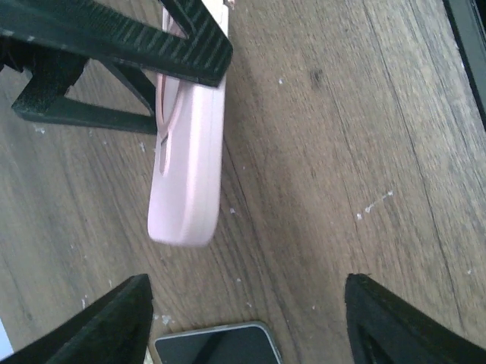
The forward offset of the black phone at [247, 343] from the gripper's fingertips along the tool axis is 0.12 meters.
According to the wrist camera, the black phone at [247, 343] sits relative to the claw's center line at 0.19 meters down.
